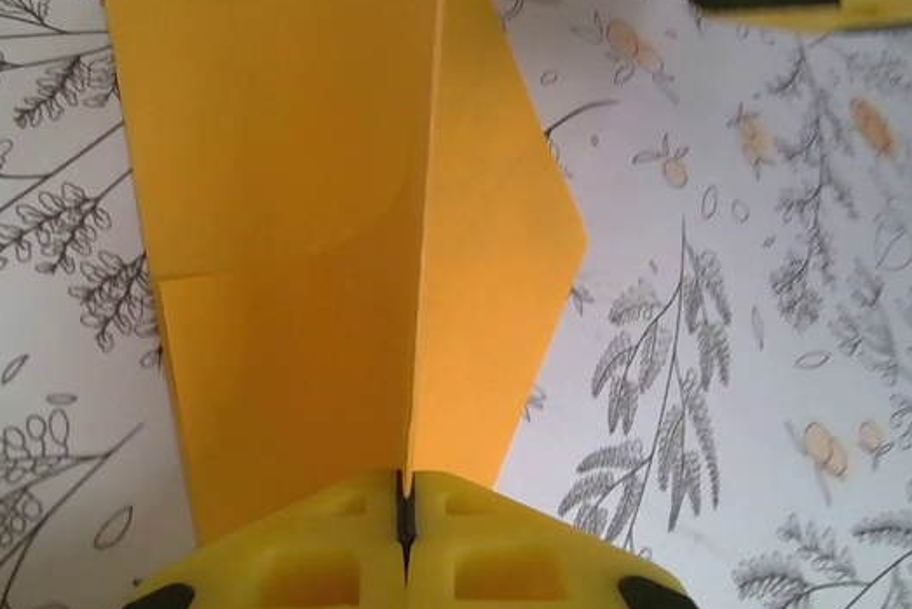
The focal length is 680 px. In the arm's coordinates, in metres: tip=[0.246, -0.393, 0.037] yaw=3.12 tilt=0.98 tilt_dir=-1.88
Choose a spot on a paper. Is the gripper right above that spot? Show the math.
Paper: at (292, 185)
Going straight down, the gripper lands at: (356, 519)
Offset right in the image: about -0.016 m
Offset up in the image: about 0.056 m
Image right, in the arm's axes = (cos(yaw), sin(yaw)) = (cos(3.12), sin(3.12)) = (-1.000, 0.022)
Image up, in the arm's axes = (-sin(yaw), cos(yaw)) = (-0.022, -1.000)
Move = offset right * image right + offset up * image up = -0.016 * (-1.000, 0.022) + 0.056 * (-0.022, -1.000) = (0.015, -0.056) m
New position = tip + move = (0.246, -0.393) + (0.015, -0.056) = (0.261, -0.449) m
Distance to move = sqrt(0.015^2 + (-0.056)^2) = 0.058 m
Lined up (within 0.02 m)? 0.058 >= 0.02, so no
